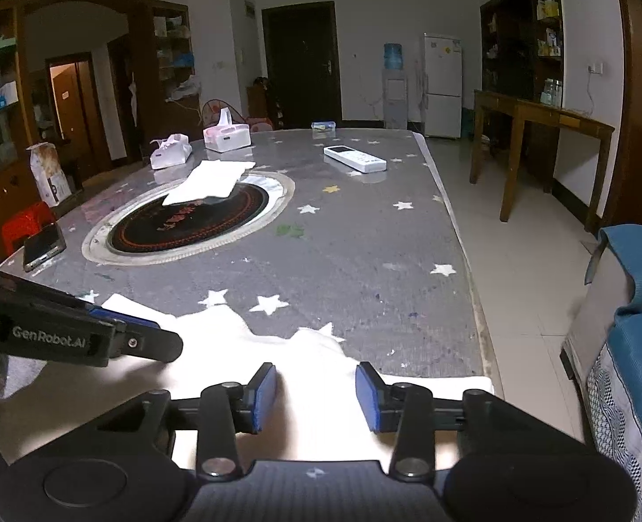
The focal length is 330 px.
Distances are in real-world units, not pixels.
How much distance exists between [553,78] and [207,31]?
390.2 cm

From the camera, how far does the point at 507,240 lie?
5.474 feet

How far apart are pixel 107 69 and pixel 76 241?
5.08 m

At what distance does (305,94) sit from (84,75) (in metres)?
3.48

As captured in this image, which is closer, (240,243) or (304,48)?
(240,243)

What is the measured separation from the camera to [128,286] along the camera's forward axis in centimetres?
27.5

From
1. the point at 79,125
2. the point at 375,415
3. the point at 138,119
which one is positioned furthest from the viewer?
the point at 79,125

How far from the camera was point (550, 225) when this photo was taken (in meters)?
1.82

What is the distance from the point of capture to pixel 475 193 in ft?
7.51

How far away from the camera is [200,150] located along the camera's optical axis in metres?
0.79

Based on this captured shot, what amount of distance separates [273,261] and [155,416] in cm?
23.0

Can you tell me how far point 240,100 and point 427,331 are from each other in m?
4.33

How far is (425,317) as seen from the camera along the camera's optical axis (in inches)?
8.58

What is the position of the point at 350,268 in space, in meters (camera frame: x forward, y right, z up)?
(0.275, 0.024, -0.006)

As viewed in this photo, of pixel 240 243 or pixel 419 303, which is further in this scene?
pixel 240 243

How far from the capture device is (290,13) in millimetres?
3779

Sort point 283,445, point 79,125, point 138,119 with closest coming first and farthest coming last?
1. point 283,445
2. point 138,119
3. point 79,125

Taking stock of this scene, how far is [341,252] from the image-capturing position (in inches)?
11.79

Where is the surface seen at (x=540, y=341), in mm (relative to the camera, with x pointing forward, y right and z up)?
(1023, 836, -284)

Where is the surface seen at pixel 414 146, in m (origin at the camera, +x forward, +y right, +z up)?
(0.667, 0.201, 0.251)

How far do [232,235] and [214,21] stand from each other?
435.5 centimetres

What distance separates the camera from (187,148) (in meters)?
0.73

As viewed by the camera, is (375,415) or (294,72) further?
(294,72)
